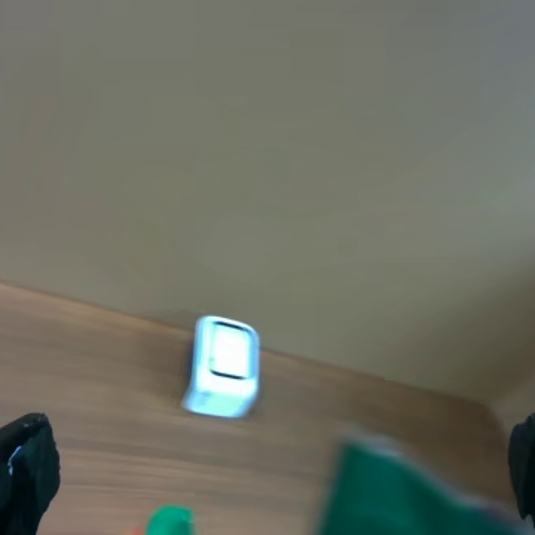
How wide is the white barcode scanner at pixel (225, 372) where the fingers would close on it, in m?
0.094
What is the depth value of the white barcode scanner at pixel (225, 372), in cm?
67.5
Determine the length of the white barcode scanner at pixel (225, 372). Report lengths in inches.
5.4
